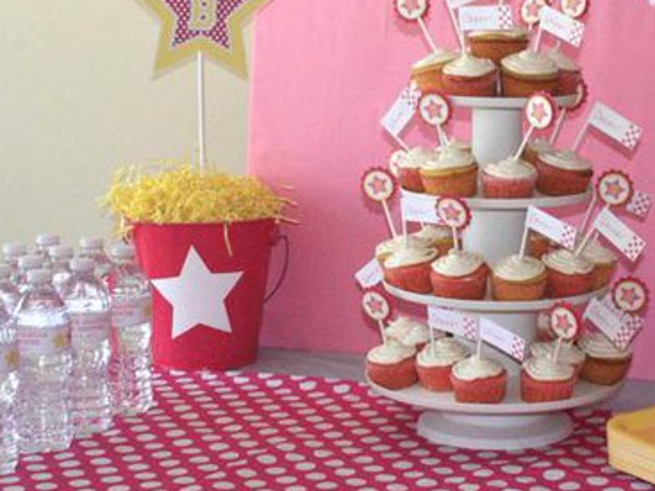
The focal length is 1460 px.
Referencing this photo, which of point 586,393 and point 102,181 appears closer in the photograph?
point 586,393

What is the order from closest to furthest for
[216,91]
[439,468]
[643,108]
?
[439,468], [643,108], [216,91]

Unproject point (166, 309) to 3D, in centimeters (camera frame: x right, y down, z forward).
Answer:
(-29, 12, 273)

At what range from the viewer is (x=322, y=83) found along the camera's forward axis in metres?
2.99

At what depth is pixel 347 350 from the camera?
3000mm

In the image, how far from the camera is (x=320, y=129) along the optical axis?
300cm

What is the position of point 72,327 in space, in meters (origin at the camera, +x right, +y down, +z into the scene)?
(-0.40, 0.13, 2.35)

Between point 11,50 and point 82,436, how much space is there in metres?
1.38

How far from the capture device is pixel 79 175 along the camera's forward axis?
3.43 metres

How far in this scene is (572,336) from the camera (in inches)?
83.5

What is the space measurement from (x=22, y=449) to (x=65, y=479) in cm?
15

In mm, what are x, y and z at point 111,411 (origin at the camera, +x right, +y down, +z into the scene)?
(-353, 273, 2454)

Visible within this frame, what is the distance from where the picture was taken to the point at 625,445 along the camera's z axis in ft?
6.97

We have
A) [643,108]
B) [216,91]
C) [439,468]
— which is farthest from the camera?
[216,91]

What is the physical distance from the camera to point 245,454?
226 centimetres

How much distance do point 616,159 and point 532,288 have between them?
658mm

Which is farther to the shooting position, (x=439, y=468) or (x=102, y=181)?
(x=102, y=181)

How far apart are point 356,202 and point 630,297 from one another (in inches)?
33.3

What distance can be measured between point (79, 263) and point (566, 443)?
819 mm

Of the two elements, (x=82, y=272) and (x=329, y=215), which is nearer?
(x=82, y=272)

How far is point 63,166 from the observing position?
3.45 m

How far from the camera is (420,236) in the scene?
90.7 inches

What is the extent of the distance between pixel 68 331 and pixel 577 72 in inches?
34.6
